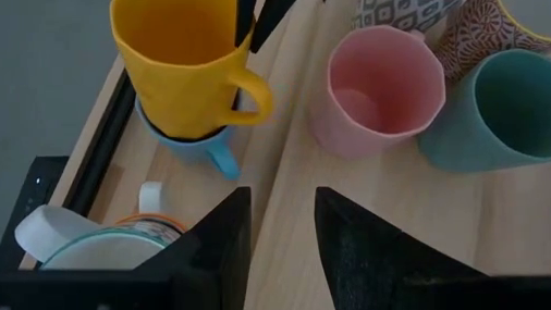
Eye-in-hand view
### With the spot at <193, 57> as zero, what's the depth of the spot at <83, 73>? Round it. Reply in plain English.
It's 38 inches deeper.

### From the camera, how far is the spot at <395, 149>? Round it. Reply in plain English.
It's about 14 inches away.

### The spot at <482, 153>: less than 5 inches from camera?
no

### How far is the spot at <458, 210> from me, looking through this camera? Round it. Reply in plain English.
Looks like 14 inches.

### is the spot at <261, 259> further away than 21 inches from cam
no

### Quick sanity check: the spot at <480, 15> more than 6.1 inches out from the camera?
yes

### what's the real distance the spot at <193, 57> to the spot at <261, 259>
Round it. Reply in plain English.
Roughly 7 inches.

